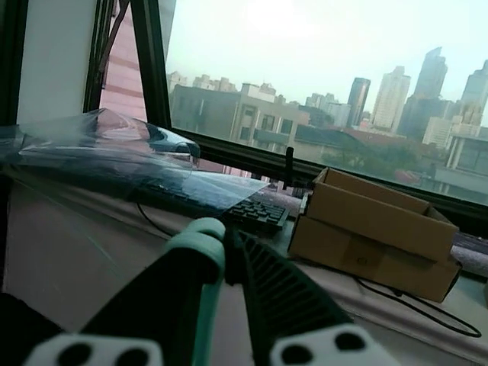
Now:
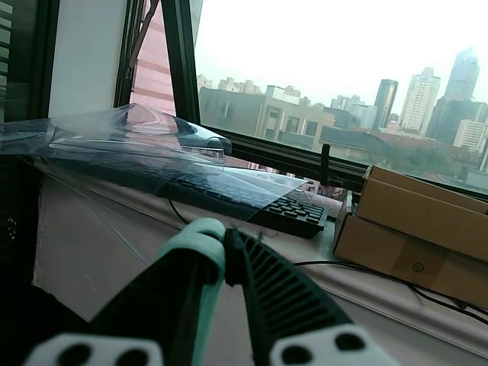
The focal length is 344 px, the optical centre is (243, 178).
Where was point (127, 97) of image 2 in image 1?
[97, 101]
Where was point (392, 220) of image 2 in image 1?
[339, 219]
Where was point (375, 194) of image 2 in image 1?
[324, 197]
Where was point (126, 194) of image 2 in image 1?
[99, 198]
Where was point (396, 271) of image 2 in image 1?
[344, 264]
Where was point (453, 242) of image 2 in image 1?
[391, 238]
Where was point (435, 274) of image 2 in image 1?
[378, 265]
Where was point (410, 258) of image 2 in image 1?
[356, 252]
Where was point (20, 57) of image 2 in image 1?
out of view
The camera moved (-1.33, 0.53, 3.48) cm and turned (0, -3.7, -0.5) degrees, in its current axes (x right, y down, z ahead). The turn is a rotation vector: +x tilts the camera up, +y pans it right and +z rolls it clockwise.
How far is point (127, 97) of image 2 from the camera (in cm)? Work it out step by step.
Same point in image 1: (97, 101)
Lens distortion: small
Corrected for the turn = (97, 101) rotated by (0, 3.7, 0.5) degrees = (123, 102)
Disparity in y = 102 − 97 = 5 px, too small to triangulate
Depth ≈ 66.9 cm
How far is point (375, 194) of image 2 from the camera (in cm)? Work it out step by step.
Same point in image 1: (324, 197)
Lens distortion: small
Corrected for the turn = (324, 197) rotated by (0, 3.7, 0.5) degrees = (348, 198)
Disparity in x = 348 − 375 = -27 px
Pixels from centre = 348 − 243 = 105 px
Depth = (focal length × move right − pixels from centre × move ahead) ÷ disparity = (344 × (-1.33) − 105 × 3.48) ÷ (-27) = (-457.52 − 365.4) ÷ (-27) = -822.92 ÷ (-27) = 30.5 cm
